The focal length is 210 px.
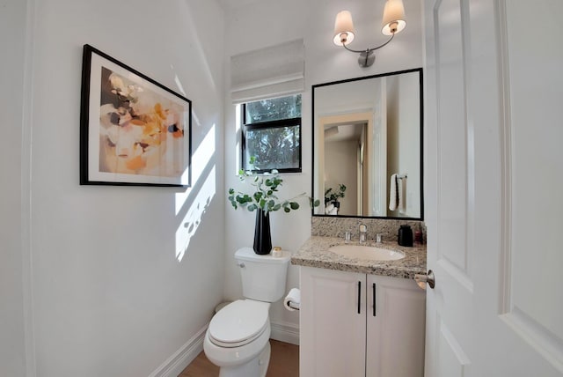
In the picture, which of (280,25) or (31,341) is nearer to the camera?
(31,341)

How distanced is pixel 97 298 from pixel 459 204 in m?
1.50

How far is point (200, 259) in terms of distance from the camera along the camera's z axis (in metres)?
1.65

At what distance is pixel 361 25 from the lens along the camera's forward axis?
152 cm

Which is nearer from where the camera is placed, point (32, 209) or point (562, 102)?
point (562, 102)

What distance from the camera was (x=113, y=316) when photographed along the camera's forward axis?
1.08m

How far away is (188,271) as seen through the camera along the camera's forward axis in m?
1.55

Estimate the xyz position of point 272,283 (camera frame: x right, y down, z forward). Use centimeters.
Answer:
(-7, 70, 158)

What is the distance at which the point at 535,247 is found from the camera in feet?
1.06

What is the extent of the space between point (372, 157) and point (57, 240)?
175 centimetres

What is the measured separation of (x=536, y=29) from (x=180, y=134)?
1.58 m

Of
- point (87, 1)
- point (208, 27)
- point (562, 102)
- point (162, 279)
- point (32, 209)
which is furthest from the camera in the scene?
point (208, 27)

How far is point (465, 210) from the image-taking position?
1.76 ft

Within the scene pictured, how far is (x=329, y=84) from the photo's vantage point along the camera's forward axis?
5.25ft

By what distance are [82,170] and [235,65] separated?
145 centimetres

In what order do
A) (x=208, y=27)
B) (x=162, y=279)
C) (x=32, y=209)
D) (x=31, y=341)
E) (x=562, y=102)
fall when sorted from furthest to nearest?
1. (x=208, y=27)
2. (x=162, y=279)
3. (x=32, y=209)
4. (x=31, y=341)
5. (x=562, y=102)

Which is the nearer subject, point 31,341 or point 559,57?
point 559,57

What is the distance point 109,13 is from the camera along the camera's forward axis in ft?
3.51

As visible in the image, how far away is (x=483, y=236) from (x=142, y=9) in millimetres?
1842

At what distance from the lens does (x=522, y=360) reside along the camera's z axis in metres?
0.33

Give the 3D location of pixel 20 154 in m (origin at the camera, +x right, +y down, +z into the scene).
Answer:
(-0.82, -0.11, 0.67)

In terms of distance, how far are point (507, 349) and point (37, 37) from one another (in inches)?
65.1

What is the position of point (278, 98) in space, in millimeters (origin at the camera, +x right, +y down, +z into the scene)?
(-26, -765, 1812)
